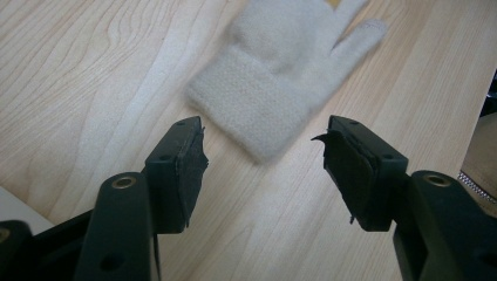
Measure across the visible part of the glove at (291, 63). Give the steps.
Real span ≈ 8.8 cm
Edge pixels: (237, 17), (329, 96)
Apparent span = √((329 − 237)² + (96 − 17)²) = 121 px
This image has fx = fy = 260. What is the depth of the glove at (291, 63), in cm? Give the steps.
Distance from the camera = focal length × real span / apparent span = 260 × 8.8 / 121 = 18.9 cm
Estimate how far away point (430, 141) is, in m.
0.21
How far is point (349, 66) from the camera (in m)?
0.20
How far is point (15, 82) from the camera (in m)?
0.16
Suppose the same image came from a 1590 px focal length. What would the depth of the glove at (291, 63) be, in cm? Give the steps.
Distance from the camera = focal length × real span / apparent span = 1590 × 8.8 / 121 = 115.6 cm
